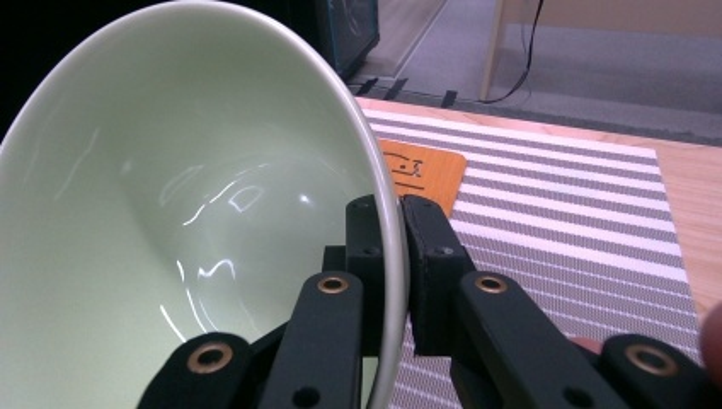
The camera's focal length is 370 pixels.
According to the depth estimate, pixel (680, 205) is 293 millimeters from the camera.
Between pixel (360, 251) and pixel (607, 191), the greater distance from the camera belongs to pixel (607, 191).
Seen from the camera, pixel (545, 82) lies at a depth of 1734 millimeters.
